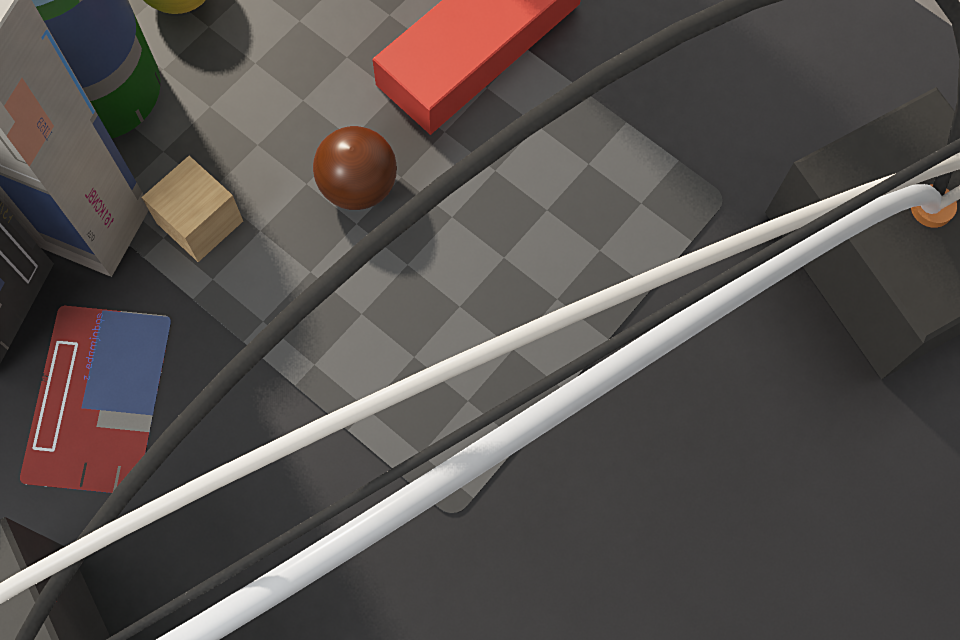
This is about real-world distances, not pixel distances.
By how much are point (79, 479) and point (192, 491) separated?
0.26 metres

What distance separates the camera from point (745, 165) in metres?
0.60

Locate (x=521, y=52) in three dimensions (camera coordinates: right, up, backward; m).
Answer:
(0.021, 0.137, -0.619)

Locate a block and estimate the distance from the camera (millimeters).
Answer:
(193, 208), 559 millimeters

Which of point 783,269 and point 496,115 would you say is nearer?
point 783,269

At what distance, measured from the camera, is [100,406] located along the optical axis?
55.8cm

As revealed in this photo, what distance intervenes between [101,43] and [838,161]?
1.085 feet

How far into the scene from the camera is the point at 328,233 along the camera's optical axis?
1.928ft

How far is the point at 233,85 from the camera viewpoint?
614 millimetres

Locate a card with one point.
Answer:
(95, 398)

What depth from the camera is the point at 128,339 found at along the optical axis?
569mm

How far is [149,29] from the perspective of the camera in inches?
24.55

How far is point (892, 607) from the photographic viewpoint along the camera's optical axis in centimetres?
53.5

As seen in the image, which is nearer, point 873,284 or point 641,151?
point 873,284

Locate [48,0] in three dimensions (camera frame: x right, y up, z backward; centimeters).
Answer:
(-17.6, 13.0, -49.3)

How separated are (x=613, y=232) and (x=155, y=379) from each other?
0.23 meters

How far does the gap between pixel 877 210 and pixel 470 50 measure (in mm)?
225

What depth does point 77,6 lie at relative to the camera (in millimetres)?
503

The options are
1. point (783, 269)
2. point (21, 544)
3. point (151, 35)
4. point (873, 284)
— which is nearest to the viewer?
point (783, 269)
